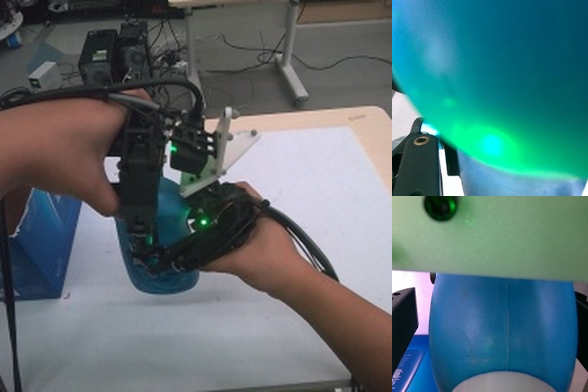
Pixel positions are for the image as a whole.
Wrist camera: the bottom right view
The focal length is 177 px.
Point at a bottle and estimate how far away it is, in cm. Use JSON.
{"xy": [504, 335], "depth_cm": 6.0}
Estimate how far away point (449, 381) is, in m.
0.062
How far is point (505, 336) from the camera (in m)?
0.060
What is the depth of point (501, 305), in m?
0.061
